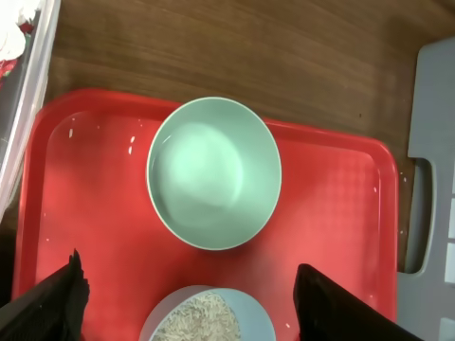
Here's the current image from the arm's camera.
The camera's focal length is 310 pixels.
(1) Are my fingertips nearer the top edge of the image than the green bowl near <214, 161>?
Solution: no
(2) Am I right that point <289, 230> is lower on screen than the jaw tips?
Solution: no
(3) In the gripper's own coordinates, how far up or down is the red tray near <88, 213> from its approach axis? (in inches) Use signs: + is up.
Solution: -2.6
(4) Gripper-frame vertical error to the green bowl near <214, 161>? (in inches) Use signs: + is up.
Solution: -1.9
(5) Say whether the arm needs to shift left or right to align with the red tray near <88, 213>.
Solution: left
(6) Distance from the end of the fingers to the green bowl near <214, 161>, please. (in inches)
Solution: 8.0
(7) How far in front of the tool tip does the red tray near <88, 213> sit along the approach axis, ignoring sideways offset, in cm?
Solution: 13.6
